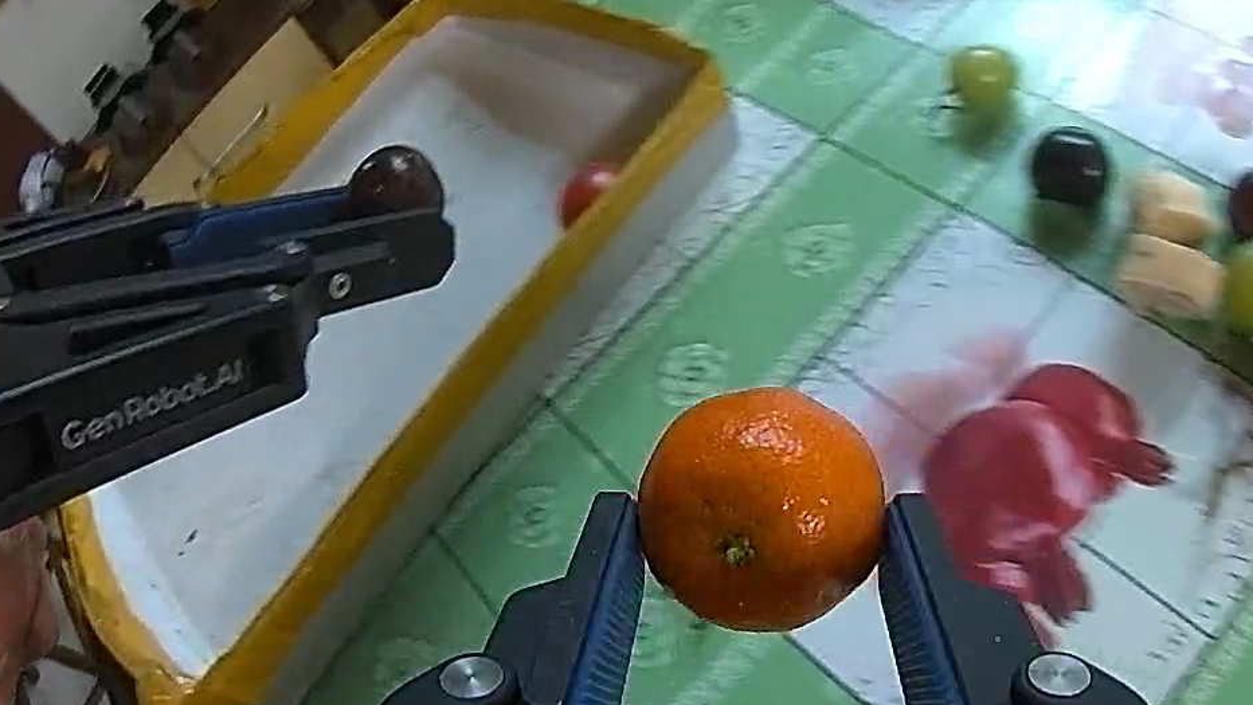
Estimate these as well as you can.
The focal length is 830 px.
**Question:** Width across the orange at (764,497), please. A rough figure will do.
**Answer:** 3cm

**Question:** The orange at (764,497) — depth? A rough figure will do.
**Answer:** 11cm

